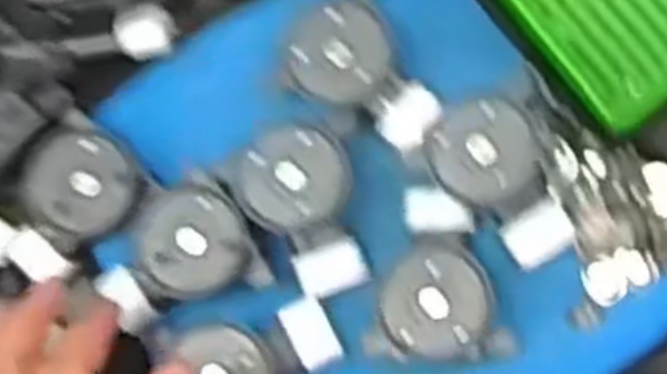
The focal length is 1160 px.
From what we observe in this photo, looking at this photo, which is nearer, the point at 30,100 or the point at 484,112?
the point at 484,112

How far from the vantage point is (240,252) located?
450mm

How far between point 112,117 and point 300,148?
0.086 m

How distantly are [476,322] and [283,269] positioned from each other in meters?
0.078

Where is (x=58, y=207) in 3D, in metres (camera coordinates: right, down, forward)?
(-0.106, 0.008, 0.463)

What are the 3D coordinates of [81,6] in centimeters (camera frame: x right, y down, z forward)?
(-10.2, -7.3, 48.4)

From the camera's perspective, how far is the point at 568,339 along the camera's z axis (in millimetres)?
423

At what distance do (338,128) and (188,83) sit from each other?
0.241 ft

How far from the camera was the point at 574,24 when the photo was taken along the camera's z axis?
1.461 feet

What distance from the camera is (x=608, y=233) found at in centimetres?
42.7

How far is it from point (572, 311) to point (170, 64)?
0.636 feet

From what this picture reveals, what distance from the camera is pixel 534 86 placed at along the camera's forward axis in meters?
0.436

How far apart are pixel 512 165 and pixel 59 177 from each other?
17.8 cm

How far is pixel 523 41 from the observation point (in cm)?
43.2

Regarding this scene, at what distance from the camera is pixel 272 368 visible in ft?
1.439

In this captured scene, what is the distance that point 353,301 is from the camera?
0.450 metres

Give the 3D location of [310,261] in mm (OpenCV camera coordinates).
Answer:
(-9, 29, 448)

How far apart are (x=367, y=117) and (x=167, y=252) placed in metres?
0.092

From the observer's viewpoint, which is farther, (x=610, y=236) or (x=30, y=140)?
(x=30, y=140)

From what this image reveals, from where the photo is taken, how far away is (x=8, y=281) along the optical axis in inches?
18.82

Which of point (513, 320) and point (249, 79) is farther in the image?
point (249, 79)
